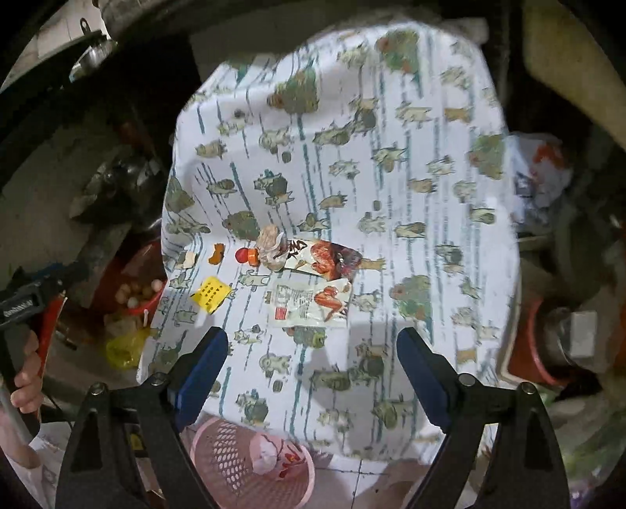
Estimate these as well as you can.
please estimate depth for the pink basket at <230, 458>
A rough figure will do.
399 mm.
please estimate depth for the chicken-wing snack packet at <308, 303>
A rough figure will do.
339 mm.
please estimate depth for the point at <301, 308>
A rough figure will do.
337 mm.
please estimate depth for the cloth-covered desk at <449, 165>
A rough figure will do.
292 mm.
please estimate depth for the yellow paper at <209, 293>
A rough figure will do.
383 mm.
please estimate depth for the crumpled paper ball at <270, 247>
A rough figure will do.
362 mm.
